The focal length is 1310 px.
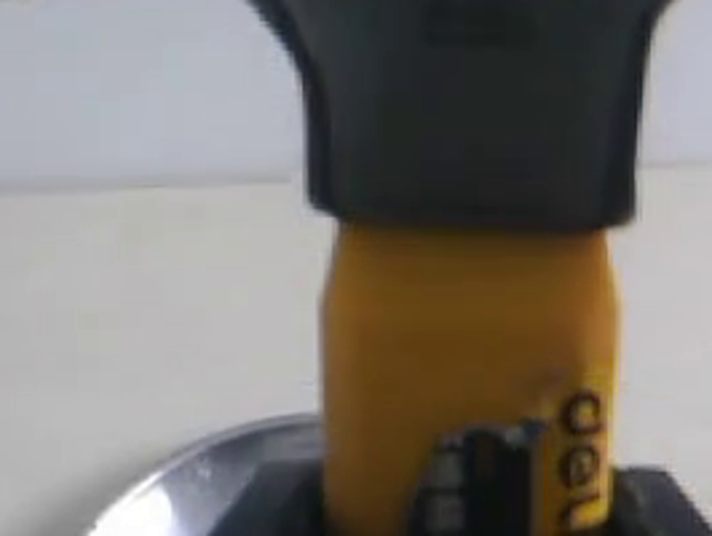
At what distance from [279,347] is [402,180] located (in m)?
0.471

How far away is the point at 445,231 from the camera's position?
96 millimetres

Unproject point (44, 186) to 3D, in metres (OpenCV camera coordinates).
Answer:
(-0.141, -0.038, 0.613)

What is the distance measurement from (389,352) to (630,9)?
30 mm

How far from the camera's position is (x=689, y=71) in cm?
65.8

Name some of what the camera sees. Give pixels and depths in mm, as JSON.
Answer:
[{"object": "hammer", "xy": [464, 79], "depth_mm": 91}]

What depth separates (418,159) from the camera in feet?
0.306

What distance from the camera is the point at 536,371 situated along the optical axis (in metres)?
0.097

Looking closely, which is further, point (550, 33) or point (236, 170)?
point (236, 170)

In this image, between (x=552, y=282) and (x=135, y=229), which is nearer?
(x=552, y=282)

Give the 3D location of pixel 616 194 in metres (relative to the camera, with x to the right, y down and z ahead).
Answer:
(0.019, -0.005, 0.095)

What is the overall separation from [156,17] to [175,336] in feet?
0.441

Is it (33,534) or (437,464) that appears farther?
(33,534)

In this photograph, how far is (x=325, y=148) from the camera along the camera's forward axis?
0.095 m

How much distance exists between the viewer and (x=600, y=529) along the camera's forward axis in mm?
102

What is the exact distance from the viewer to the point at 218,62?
585 mm

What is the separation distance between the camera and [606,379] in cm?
10.0
